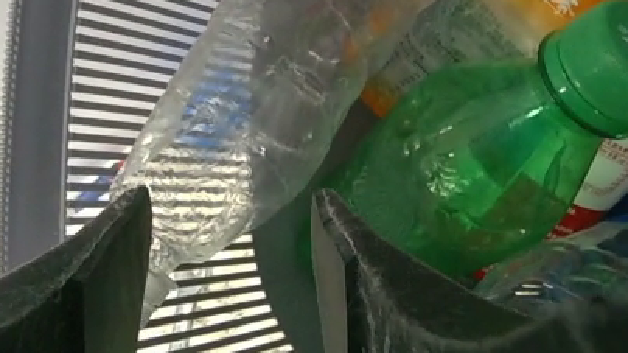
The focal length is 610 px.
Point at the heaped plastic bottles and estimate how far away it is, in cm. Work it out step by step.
Position in the image: (482, 132)
Opposite edges: (458, 66), (579, 187)
Size in the image = √((579 − 458)² + (187 − 66)²) = 171 px
Physical size ≈ 4.8 cm
Depth = focal length × physical size ÷ size in the image = 610 × 4.8 ÷ 171 = 17.1 cm
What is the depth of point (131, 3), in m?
0.211
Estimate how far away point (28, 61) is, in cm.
18.8
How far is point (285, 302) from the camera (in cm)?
22.4
